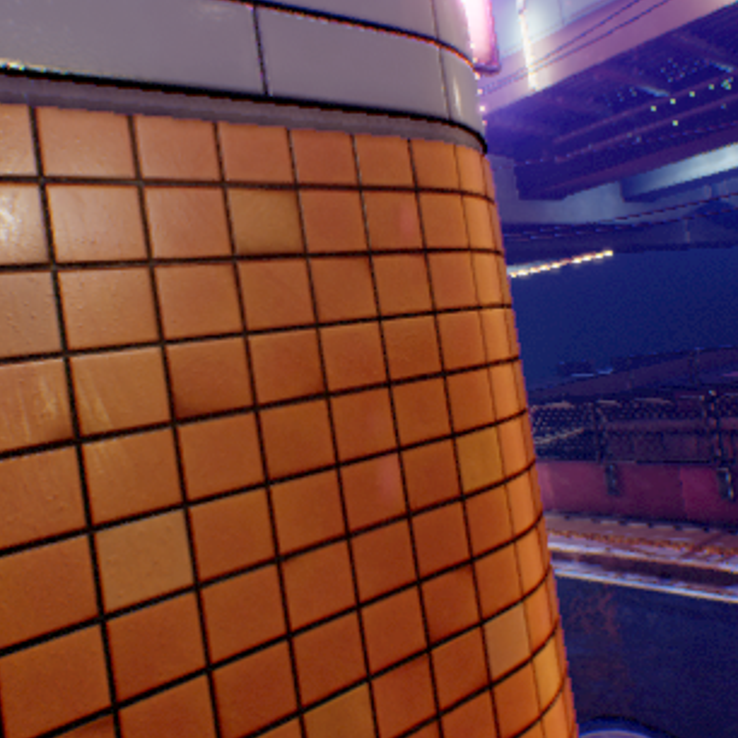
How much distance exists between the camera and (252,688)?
1946mm

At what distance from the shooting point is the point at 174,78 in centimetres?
193

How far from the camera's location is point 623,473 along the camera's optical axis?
1469cm

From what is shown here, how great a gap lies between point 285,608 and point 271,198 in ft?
3.53

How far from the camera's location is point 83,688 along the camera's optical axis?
1.71 m

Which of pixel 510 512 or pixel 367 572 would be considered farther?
pixel 510 512

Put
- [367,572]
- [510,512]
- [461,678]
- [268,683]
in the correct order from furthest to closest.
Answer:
1. [510,512]
2. [461,678]
3. [367,572]
4. [268,683]

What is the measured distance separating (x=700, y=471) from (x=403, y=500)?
12.6 m

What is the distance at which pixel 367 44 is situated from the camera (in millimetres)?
2326

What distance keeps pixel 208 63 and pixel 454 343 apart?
1097 mm

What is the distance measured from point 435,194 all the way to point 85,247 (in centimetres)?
114

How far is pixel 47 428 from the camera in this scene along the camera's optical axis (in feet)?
5.57

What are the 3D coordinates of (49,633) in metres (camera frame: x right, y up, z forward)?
(-0.66, -0.55, 1.67)

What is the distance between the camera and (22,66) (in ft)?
5.62

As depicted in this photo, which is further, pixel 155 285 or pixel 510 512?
pixel 510 512

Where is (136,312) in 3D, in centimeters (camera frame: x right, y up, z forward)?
(-54, 14, 183)

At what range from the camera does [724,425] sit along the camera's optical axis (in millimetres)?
23688

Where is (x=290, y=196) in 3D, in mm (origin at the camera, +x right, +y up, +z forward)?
(-212, 480, 2116)

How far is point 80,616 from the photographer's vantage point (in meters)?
1.71

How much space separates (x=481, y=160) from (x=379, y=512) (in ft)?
4.34

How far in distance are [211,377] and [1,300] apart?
0.50 metres

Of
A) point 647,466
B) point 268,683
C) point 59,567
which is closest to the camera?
point 59,567
